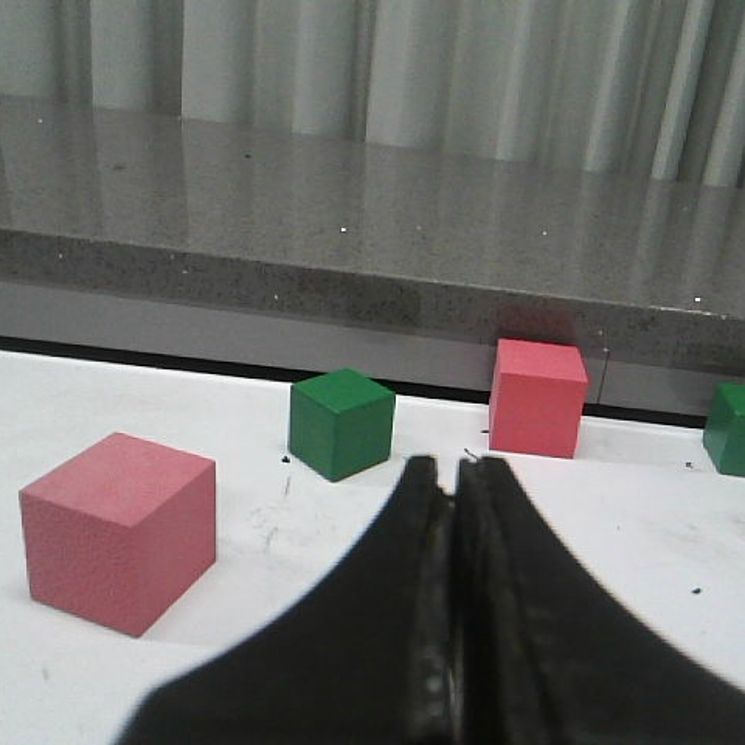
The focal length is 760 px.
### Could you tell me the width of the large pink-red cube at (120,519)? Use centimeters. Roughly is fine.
9 cm

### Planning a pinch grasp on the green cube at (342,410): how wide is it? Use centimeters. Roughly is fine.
6 cm

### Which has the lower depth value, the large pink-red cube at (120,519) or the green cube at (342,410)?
the large pink-red cube

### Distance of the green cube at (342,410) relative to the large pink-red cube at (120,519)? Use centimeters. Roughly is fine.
15 cm

